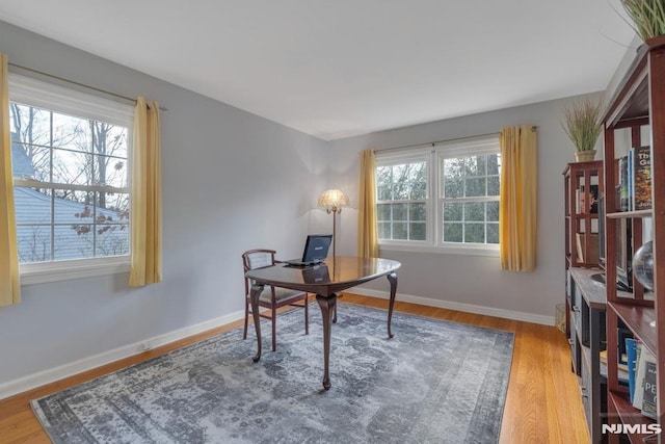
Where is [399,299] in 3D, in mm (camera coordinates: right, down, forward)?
(928, 1079, 4137)

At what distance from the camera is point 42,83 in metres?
2.07

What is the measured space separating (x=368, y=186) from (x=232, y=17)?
2809 millimetres

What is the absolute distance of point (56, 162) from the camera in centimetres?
220

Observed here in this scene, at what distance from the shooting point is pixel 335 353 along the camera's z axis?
250 centimetres

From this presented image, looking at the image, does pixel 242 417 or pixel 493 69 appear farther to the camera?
pixel 493 69

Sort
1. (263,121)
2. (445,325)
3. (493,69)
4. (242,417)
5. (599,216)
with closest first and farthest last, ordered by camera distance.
(242,417) → (599,216) → (493,69) → (445,325) → (263,121)

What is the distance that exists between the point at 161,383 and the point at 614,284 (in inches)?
104

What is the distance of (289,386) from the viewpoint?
79.1 inches

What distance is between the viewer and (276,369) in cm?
223

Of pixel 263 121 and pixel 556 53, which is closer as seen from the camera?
pixel 556 53

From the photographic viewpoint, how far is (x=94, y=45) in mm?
2209

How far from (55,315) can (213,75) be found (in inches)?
88.0

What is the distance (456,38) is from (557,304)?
281cm

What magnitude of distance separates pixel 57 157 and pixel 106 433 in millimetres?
1898

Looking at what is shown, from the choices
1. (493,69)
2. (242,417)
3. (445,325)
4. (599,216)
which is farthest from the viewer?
(445,325)

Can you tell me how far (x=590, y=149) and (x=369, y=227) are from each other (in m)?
2.54

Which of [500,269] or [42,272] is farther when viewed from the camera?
[500,269]

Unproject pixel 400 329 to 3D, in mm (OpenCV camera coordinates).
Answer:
(693, 1090, 3043)

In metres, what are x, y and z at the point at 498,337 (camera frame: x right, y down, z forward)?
(1.57, 1.09, 2.83)

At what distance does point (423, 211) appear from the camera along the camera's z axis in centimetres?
405

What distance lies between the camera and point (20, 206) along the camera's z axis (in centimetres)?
202

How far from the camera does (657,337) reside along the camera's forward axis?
2.60 ft
